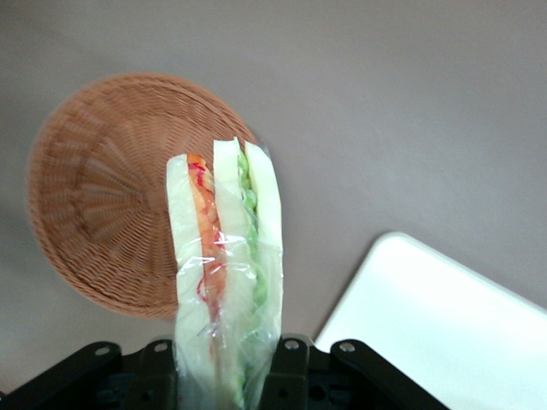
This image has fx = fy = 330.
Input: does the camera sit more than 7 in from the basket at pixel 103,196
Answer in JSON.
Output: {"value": true}
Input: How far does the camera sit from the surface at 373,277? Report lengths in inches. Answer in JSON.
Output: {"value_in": 17.9}
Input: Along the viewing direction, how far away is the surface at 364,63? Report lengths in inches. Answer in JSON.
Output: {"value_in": 16.6}
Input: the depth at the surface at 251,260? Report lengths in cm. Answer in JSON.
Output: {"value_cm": 13.1}
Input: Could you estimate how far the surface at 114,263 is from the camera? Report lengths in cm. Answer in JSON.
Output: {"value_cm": 44.4}
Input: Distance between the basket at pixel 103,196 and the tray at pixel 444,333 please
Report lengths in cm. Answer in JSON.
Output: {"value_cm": 50.4}
